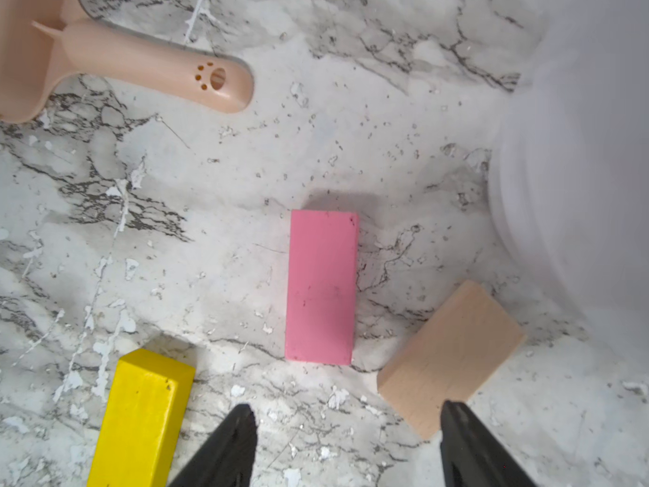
So how far away from us is the spot at pixel (x=138, y=1) in this picture? Use a full sentence.
Answer: The distance from the camera to the spot at pixel (x=138, y=1) is 0.157 m.
I'm wondering how far the spot at pixel (x=343, y=438) is from the spot at pixel (x=385, y=401). Use a full sentence.
Answer: The vector from the spot at pixel (x=385, y=401) to the spot at pixel (x=343, y=438) has a length of 0.026 m.
How far from the camera would you say the spot at pixel (x=414, y=158) is? Use a full sentence.
Answer: The camera sees the spot at pixel (x=414, y=158) at a depth of 0.143 m.
From the spot at pixel (x=488, y=394), how far is the spot at pixel (x=210, y=316)? Use a full sentence.
Answer: The distance separating the spot at pixel (x=488, y=394) and the spot at pixel (x=210, y=316) is roughly 0.134 m.
What's the camera depth reading for the spot at pixel (x=385, y=401)? Use a full sentence.
Answer: From the lens, the spot at pixel (x=385, y=401) is about 0.147 m away.
